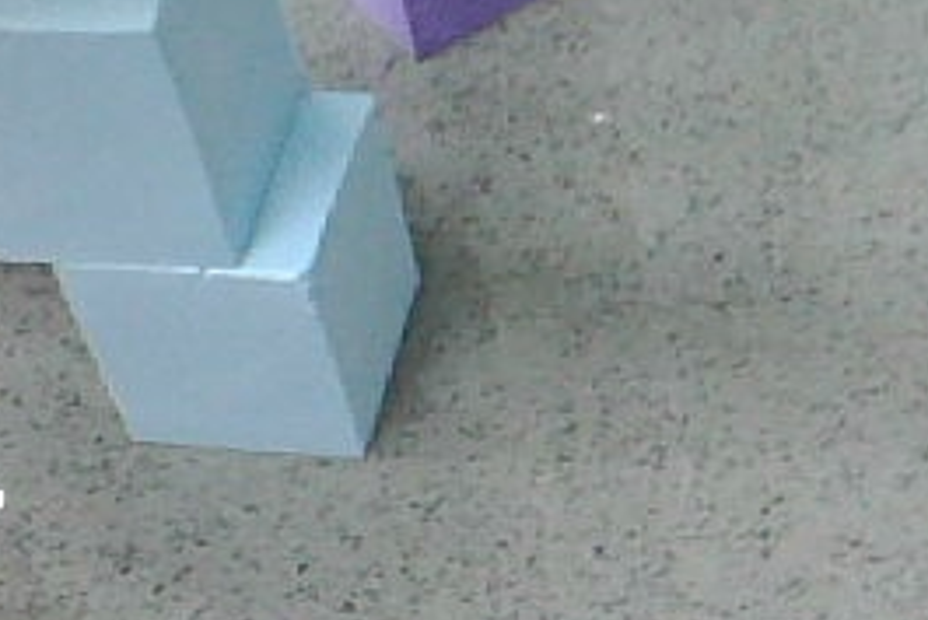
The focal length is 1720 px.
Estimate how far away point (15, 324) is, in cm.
45.5
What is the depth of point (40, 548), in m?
0.406
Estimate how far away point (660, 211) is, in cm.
44.5
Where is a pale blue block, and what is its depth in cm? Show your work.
Location: (264, 352)
Edge pixels: (105, 381), (407, 242)
Size in the image = √((407 - 105)² + (381 - 242)²) = 332 px
Actual size ≈ 8.0 cm
Depth = focal length × actual size / size in the image = 1720 × 8.0 / 332 = 41.4 cm
